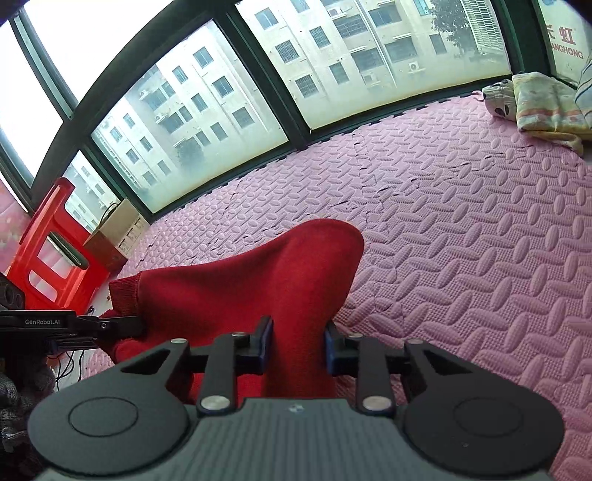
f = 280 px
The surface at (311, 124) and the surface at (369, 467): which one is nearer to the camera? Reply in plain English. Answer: The surface at (369, 467).
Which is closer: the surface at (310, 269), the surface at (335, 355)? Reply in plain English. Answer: The surface at (335, 355), by the look of it.
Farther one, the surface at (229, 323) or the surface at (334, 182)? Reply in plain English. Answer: Farther: the surface at (334, 182)
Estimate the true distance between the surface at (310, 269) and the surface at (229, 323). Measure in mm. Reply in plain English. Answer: 66 mm
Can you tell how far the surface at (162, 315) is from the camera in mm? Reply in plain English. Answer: 191 mm, roughly.
